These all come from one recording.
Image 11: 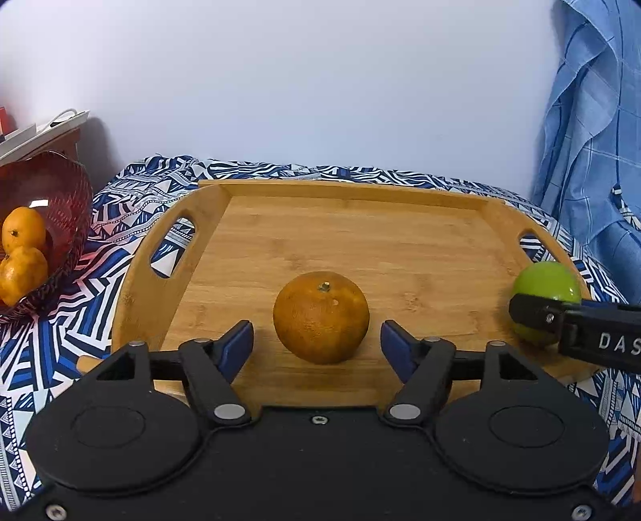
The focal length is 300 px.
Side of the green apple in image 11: right.
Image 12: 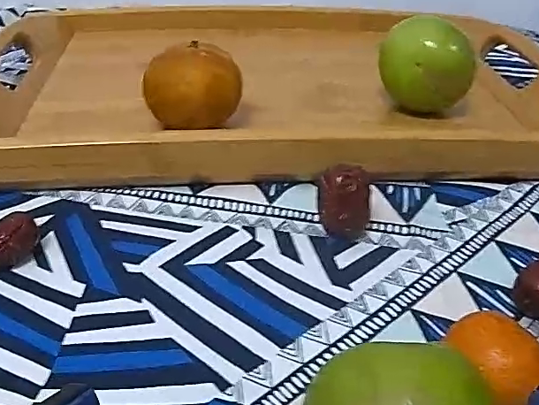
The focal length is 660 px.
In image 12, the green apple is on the right.
